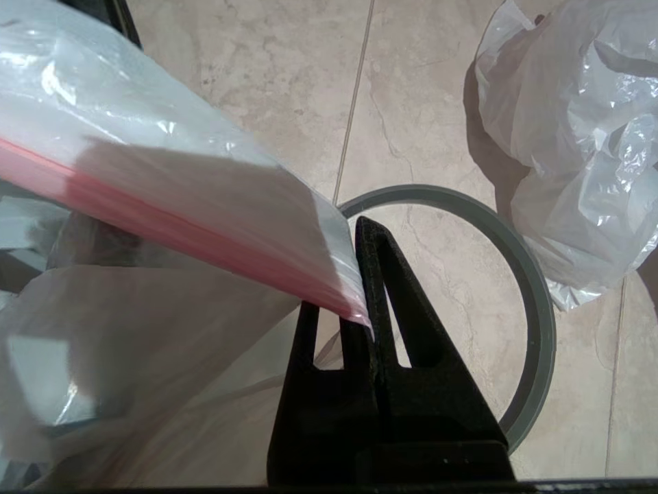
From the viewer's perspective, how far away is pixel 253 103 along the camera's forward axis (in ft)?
1.20

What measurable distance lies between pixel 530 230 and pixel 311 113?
0.21 meters

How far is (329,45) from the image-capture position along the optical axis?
38.6cm

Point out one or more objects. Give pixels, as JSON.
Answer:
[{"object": "grey ring", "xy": [531, 309]}]

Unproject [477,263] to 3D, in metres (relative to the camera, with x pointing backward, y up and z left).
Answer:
(-0.398, -0.015, -0.131)

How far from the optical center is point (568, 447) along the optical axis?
39.7 cm

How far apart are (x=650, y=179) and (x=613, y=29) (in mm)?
112

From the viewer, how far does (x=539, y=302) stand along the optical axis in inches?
15.68

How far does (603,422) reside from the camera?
16.07 inches

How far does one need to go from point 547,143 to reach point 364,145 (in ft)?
0.47

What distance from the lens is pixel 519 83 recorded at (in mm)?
341

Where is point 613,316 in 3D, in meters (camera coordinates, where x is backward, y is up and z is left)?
(-0.423, -0.066, -0.269)

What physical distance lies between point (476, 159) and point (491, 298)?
127 mm

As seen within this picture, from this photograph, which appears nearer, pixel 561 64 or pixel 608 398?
pixel 561 64

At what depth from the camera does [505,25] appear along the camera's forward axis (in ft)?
1.40

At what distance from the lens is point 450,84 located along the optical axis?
1.346ft

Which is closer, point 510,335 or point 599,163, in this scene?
point 599,163

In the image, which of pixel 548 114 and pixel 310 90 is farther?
pixel 310 90
